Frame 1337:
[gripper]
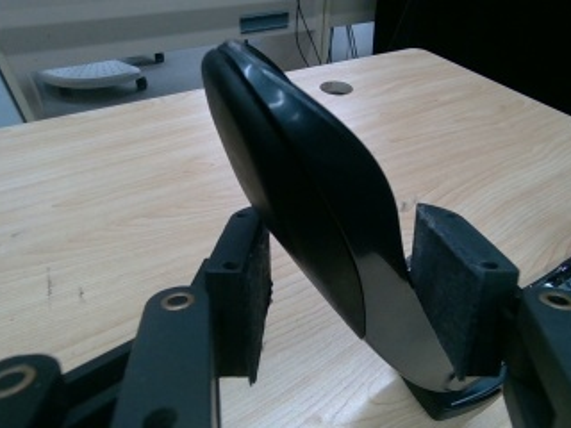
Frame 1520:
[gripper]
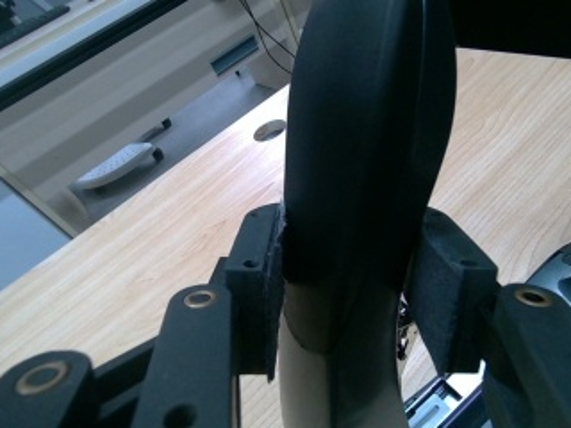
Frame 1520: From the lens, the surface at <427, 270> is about eighty-four millimetres away.
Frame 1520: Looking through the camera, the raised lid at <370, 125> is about seventy-four millimetres away.
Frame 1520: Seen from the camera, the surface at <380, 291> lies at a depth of eighty-six millimetres.
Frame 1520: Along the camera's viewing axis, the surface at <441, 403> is two hundred eight millimetres out.
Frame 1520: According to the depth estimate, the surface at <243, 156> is five hundred twenty-five millimetres from the camera.
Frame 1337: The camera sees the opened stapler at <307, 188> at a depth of seventy-two millimetres.
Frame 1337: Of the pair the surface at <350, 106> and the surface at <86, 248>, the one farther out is the surface at <350, 106>.
